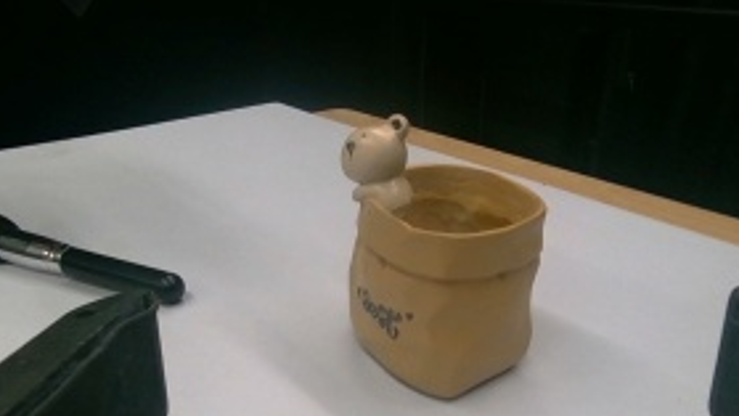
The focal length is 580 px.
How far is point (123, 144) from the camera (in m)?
0.562
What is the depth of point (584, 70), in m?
1.483
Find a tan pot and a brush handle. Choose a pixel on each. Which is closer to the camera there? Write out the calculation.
Tan pot: at (443, 263), depth: about 20.8 cm
Brush handle: at (101, 271), depth: about 31.5 cm
Compare the depths: 20.8 < 31.5
Closer: tan pot
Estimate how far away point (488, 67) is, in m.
1.651
